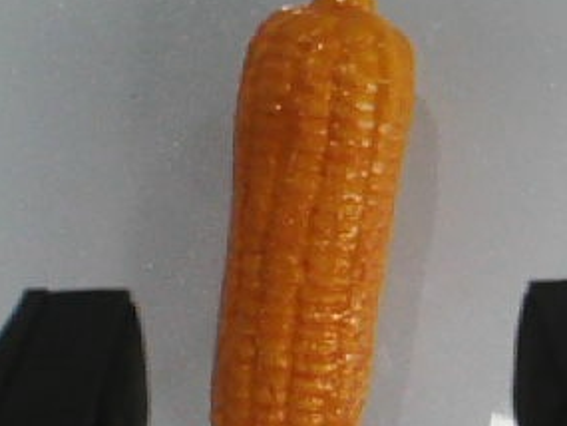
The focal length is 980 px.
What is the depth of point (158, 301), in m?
0.277
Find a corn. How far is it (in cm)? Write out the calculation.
Pixel: (325, 86)
Edges: (228, 251), (383, 275)
Size in pixels = √((383 − 228)² + (275 − 251)²) = 157 px
True size ≈ 3.8 cm
Distance = focal length × true size ÷ size in pixels = 980 × 3.8 ÷ 157 = 23.7 cm
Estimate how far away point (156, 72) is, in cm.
28.3
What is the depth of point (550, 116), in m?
0.271
